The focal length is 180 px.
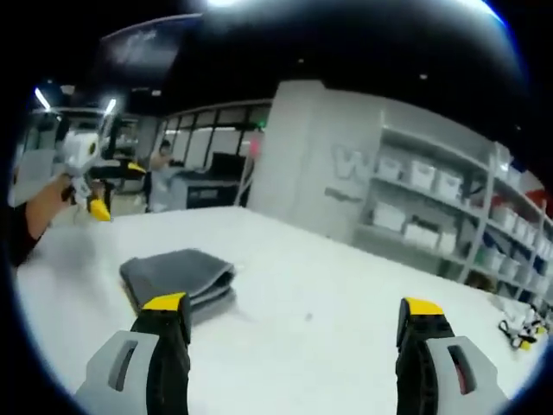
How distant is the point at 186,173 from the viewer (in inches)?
83.57

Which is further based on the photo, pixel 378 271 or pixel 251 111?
pixel 251 111

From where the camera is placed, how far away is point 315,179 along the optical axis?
2566 mm

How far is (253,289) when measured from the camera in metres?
0.376

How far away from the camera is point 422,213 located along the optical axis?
6.525ft

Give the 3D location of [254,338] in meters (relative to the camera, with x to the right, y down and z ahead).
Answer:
(-0.055, 0.197, 0.243)

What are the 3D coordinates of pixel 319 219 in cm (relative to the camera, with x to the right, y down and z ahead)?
(43.9, 5.0, 259.1)

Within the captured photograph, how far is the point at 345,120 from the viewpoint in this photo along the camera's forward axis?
2313mm

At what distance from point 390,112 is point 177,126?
5.729m

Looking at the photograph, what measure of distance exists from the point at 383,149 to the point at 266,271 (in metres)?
2.361

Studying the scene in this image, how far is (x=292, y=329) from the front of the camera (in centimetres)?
28.2

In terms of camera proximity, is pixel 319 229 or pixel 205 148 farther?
pixel 205 148

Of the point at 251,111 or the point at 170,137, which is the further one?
the point at 170,137

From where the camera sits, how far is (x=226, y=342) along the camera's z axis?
0.217 metres

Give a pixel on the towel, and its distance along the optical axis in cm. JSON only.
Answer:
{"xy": [176, 278], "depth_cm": 24.3}

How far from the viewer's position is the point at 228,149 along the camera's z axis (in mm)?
3803

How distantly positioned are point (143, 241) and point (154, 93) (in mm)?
438

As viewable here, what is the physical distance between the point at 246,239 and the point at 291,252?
167 mm
